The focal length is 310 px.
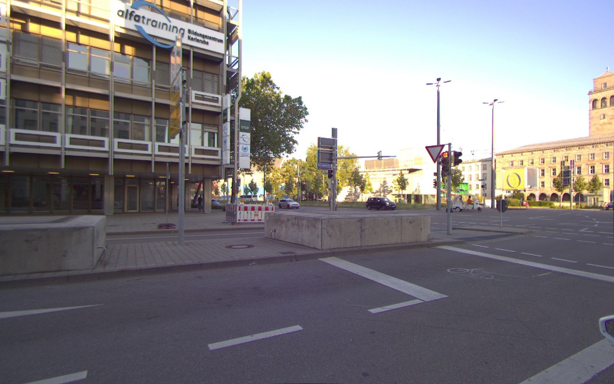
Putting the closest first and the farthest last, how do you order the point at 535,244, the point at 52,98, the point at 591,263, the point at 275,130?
the point at 591,263 → the point at 535,244 → the point at 52,98 → the point at 275,130

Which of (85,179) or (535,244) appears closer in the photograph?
(535,244)

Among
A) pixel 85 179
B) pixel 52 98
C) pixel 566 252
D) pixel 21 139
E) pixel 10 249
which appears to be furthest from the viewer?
pixel 85 179

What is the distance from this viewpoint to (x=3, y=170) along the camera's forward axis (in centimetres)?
2375

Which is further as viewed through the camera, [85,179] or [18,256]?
[85,179]

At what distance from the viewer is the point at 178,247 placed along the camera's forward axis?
25.7 feet

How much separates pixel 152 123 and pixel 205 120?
383 cm

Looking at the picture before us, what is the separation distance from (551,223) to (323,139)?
17.4m

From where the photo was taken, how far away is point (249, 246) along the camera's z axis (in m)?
8.04

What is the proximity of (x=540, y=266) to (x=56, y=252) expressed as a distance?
30.0ft

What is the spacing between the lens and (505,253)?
315 inches

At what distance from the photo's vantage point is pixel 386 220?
28.6 feet

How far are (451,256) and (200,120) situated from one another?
22.5 meters

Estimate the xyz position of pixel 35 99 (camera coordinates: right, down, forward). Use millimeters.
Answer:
(-16960, -5660, 19539)

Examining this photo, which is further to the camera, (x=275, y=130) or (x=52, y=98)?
(x=275, y=130)

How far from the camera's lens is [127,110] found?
22252 mm

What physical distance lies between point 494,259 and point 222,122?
21.5 meters

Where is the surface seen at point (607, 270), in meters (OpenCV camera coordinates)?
(5.95, 1.47, 6.29)

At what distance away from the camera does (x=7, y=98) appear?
18.0m

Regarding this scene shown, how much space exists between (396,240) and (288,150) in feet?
86.9

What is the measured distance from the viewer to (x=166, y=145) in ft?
77.5

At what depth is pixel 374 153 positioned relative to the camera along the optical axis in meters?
30.9

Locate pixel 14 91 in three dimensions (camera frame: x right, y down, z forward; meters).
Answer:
(-17.72, -5.94, 18.90)
